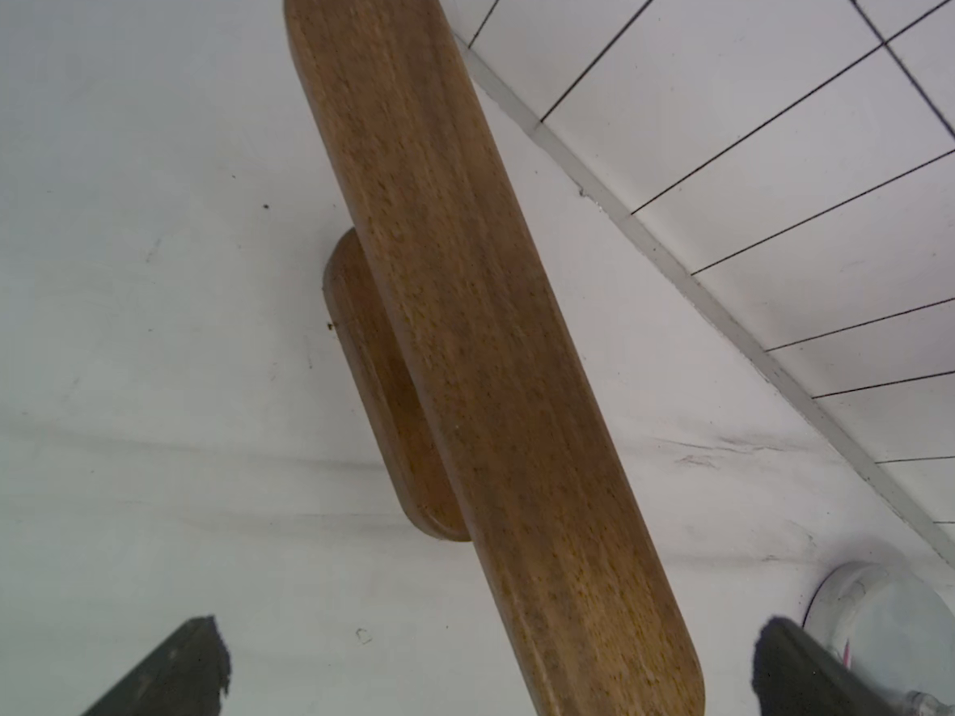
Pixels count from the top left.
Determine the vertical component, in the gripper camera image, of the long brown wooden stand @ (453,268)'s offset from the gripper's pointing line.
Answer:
Up by 3.2 cm
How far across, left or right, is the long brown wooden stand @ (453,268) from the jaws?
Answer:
Left by 0.6 cm
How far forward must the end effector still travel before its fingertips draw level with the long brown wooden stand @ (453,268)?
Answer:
Approx. 8.9 cm
